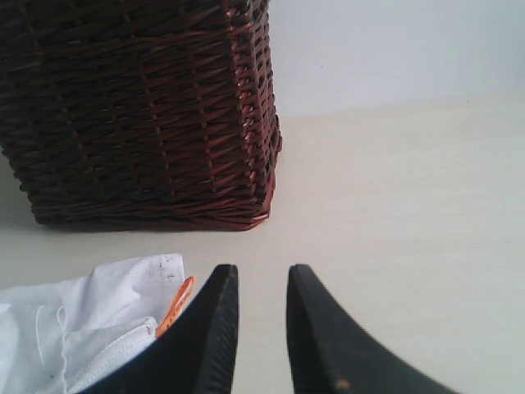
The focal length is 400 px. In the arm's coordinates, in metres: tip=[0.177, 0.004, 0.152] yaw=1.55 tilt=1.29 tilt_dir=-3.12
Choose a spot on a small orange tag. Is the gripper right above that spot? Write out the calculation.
Small orange tag: pixel (183, 293)
Spot straight below the gripper: below the picture
Gap right in the picture ≈ -0.088 m
Gap up in the picture ≈ 0.140 m
Picture right, in the arm's axes = (cos(yaw), sin(yaw)) = (cos(1.55), sin(1.55)) = (0.021, 1.000)
Picture up, in the arm's axes = (-sin(yaw), cos(yaw)) = (-1.000, 0.021)
Move = gap right * picture right + gap up * picture up = -0.088 * (0.021, 1.000) + 0.140 * (-1.000, 0.021) = (-0.142, -0.085) m
New position = tip + move = (0.177, 0.004) + (-0.142, -0.085) = (0.035, -0.081) m
Distance to move = sqrt((-0.142)^2 + (-0.085)^2) = 0.165 m
Lined up (within 0.02 m)? 0.165 >= 0.02, so no
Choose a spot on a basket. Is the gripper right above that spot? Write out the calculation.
Basket: pixel (139, 121)
Spot straight below the gripper: below the picture
Gap right in the picture ≈ -0.120 m
Gap up in the picture ≈ 0.251 m
Picture right, in the arm's axes = (cos(yaw), sin(yaw)) = (cos(1.55), sin(1.55)) = (0.021, 1.000)
Picture up, in the arm's axes = (-sin(yaw), cos(yaw)) = (-1.000, 0.021)
Move = gap right * picture right + gap up * picture up = -0.120 * (0.021, 1.000) + 0.251 * (-1.000, 0.021) = (-0.254, -0.115) m
New position = tip + move = (0.177, 0.004) + (-0.254, -0.115) = (-0.077, -0.111) m
Distance to move = sqrt((-0.254)^2 + (-0.115)^2) = 0.279 m
Lined up (within 0.02 m)? 0.279 >= 0.02, so no
